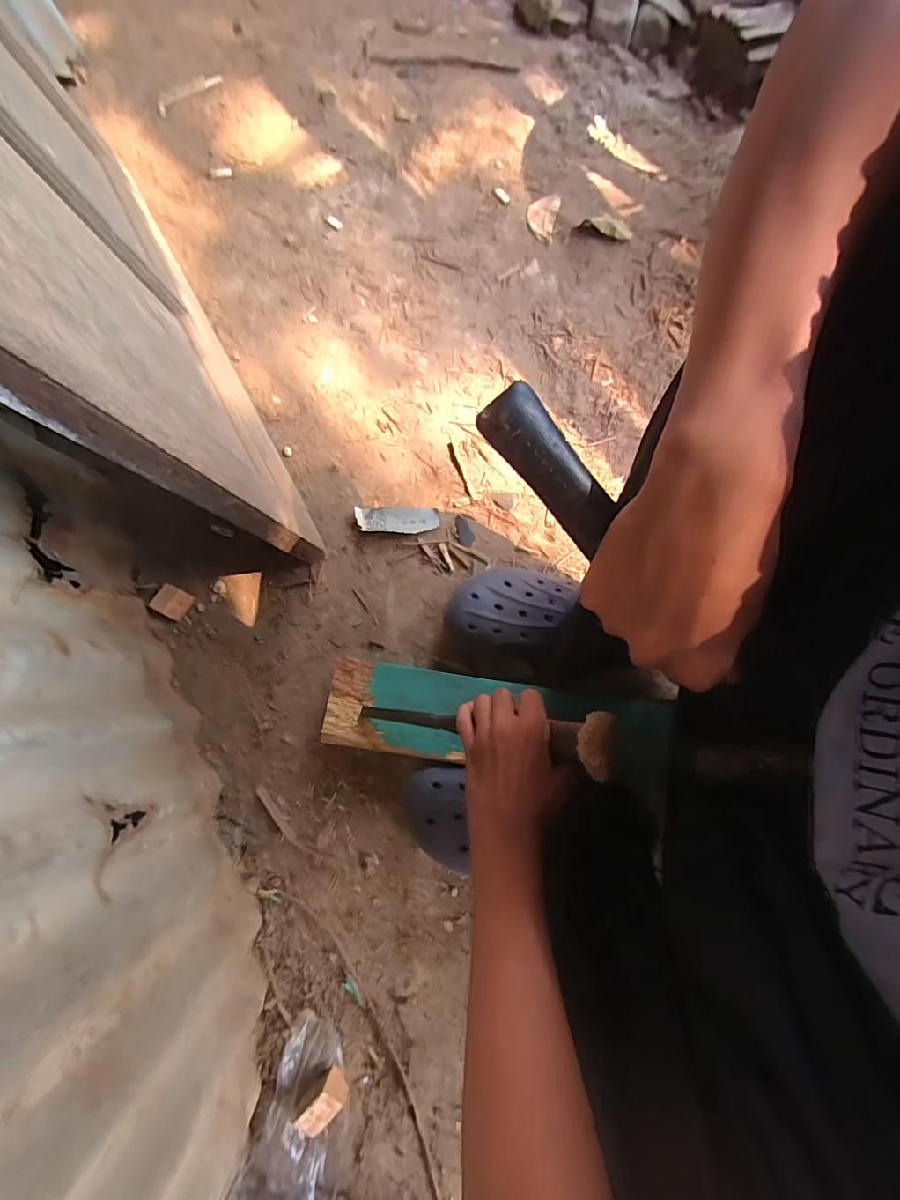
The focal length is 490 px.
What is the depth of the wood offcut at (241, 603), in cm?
60.7
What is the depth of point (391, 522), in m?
0.64
